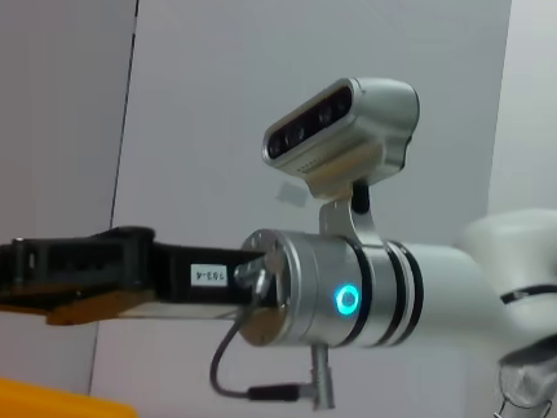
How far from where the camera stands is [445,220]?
0.802 metres

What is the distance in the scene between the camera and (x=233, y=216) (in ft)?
2.785

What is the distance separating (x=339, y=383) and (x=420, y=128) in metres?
0.277

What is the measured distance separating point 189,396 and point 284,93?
1.111 feet

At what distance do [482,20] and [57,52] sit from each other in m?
0.419

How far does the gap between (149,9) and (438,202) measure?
0.379 m

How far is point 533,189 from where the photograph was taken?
106.56 inches

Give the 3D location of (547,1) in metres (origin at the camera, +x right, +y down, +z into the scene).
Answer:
(0.947, -0.730, 2.726)

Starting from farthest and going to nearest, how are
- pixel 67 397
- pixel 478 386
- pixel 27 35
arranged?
pixel 478 386, pixel 27 35, pixel 67 397

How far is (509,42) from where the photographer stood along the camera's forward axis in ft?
9.043

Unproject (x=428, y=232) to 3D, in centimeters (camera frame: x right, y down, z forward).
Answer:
(15.4, 2.4, 80.5)

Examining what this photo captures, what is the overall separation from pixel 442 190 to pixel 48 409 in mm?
447

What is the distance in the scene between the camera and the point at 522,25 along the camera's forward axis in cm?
274.5

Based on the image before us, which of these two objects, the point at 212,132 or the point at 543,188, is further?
the point at 543,188

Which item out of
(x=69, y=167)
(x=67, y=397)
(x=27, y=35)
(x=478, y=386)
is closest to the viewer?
(x=67, y=397)

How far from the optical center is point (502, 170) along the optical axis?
8.955 feet

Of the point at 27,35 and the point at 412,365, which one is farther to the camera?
the point at 412,365

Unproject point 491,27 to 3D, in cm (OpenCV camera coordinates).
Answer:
(21.8, -18.5, 79.3)

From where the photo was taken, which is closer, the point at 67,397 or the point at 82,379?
the point at 67,397

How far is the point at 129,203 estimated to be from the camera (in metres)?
0.873

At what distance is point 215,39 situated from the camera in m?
0.854

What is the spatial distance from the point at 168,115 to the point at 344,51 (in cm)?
20.4

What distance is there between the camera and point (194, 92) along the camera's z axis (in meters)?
0.859
